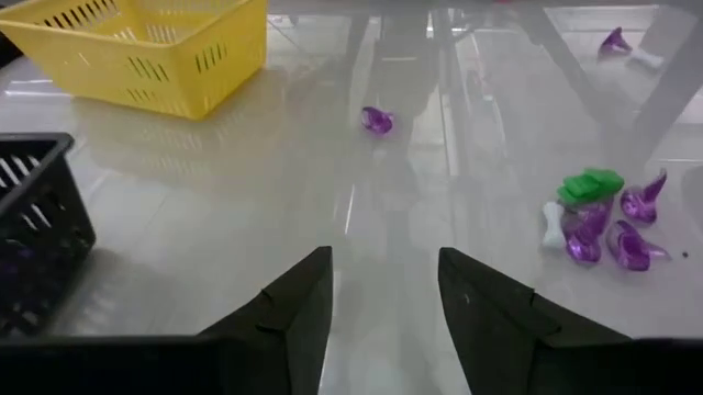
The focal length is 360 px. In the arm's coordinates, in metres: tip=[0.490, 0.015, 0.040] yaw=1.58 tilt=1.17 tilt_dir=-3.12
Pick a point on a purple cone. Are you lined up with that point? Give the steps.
Purple cone: pixel (638, 199)
Where the gripper would land if lowered straight down: (384, 324)
Error right in the image ≈ 0.126 m
Error up in the image ≈ 0.057 m
Image right, in the arm's axes = (cos(yaw), sin(yaw)) = (cos(1.58), sin(1.58)) = (-0.009, 1.000)
Image up, in the arm's axes = (-sin(yaw), cos(yaw)) = (-1.000, -0.009)
Move = error right * image right + error up * image up = 0.126 * (-0.009, 1.000) + 0.057 * (-1.000, -0.009) = (-0.058, 0.125) m
New position = tip + move = (0.490, 0.015) + (-0.058, 0.125) = (0.432, 0.140) m
Length of the move = sqrt((-0.058)^2 + 0.125^2) = 0.138 m
Lined up (within 0.02 m)? 0.138 >= 0.02, so no
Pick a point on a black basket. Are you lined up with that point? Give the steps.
Black basket: pixel (47, 234)
Where the gripper would land if lowered straight down: (384, 324)
Error right in the image ≈ -0.127 m
Error up in the image ≈ 0.022 m
Image right, in the arm's axes = (cos(yaw), sin(yaw)) = (cos(1.58), sin(1.58)) = (-0.009, 1.000)
Image up, in the arm's axes = (-sin(yaw), cos(yaw)) = (-1.000, -0.009)
Move = error right * image right + error up * image up = -0.127 * (-0.009, 1.000) + 0.022 * (-1.000, -0.009) = (-0.021, -0.127) m
New position = tip + move = (0.490, 0.015) + (-0.021, -0.127) = (0.469, -0.112) m
Length of the move = sqrt((-0.021)^2 + (-0.127)^2) = 0.129 m
Lined up (within 0.02 m)? 0.129 >= 0.02, so no
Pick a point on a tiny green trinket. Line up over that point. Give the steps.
Tiny green trinket: pixel (587, 188)
Where the gripper would land if lowered straight down: (384, 324)
Error right in the image ≈ 0.097 m
Error up in the image ≈ 0.056 m
Image right, in the arm's axes = (cos(yaw), sin(yaw)) = (cos(1.58), sin(1.58)) = (-0.009, 1.000)
Image up, in the arm's axes = (-sin(yaw), cos(yaw)) = (-1.000, -0.009)
Move = error right * image right + error up * image up = 0.097 * (-0.009, 1.000) + 0.056 * (-1.000, -0.009) = (-0.057, 0.096) m
New position = tip + move = (0.490, 0.015) + (-0.057, 0.096) = (0.433, 0.111) m
Length of the move = sqrt((-0.057)^2 + 0.096^2) = 0.112 m
Lined up before moving (within 0.02 m)? 0.112 >= 0.02, so no
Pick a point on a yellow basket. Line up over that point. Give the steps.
Yellow basket: pixel (157, 55)
Where the gripper would land if lowered straight down: (384, 324)
Error right in the image ≈ -0.119 m
Error up in the image ≈ 0.131 m
Image right, in the arm's axes = (cos(yaw), sin(yaw)) = (cos(1.58), sin(1.58)) = (-0.009, 1.000)
Image up, in the arm's axes = (-sin(yaw), cos(yaw)) = (-1.000, -0.009)
Move = error right * image right + error up * image up = -0.119 * (-0.009, 1.000) + 0.131 * (-1.000, -0.009) = (-0.130, -0.120) m
New position = tip + move = (0.490, 0.015) + (-0.130, -0.120) = (0.360, -0.105) m
Length of the move = sqrt((-0.130)^2 + (-0.120)^2) = 0.177 m
Lined up before moving (within 0.02 m)? 0.177 >= 0.02, so no
